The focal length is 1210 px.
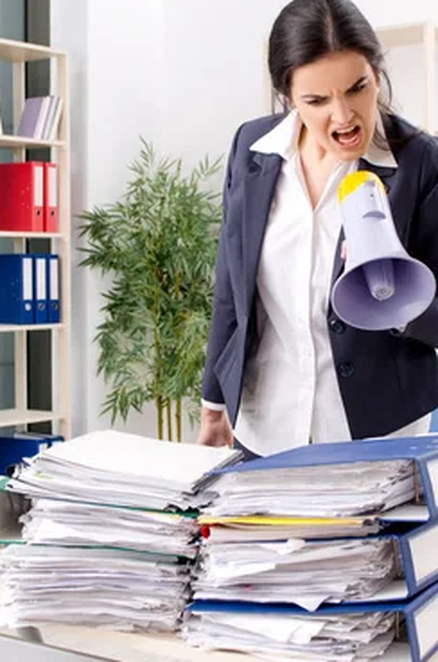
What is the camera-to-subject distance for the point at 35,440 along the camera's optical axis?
5.02 m

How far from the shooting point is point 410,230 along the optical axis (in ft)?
6.63

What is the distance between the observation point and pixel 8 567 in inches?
58.5

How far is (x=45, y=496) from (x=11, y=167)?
3674 millimetres

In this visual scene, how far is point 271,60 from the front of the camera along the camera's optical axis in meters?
1.99

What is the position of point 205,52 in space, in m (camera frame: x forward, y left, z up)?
(5.43, 0.06, 1.24)

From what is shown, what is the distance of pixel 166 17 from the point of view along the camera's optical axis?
18.4ft

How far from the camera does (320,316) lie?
2008 millimetres

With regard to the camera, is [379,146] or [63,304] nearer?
[379,146]

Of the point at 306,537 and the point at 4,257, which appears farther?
the point at 4,257

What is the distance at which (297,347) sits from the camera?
205cm

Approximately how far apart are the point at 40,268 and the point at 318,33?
3.26 m

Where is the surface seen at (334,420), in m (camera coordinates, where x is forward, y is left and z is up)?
(2.04, -0.20, -0.15)

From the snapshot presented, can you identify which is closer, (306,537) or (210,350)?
(306,537)

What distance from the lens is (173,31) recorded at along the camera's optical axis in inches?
219

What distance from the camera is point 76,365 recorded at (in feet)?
17.5

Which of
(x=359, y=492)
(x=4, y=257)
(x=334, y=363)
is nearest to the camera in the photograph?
(x=359, y=492)

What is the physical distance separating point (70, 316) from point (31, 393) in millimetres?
442

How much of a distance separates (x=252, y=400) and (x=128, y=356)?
122 inches

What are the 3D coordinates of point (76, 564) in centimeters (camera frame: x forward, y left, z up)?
(147, 17, -29)

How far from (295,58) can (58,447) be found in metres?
0.75

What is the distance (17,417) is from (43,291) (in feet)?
1.80

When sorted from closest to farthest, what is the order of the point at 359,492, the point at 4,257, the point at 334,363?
the point at 359,492 → the point at 334,363 → the point at 4,257
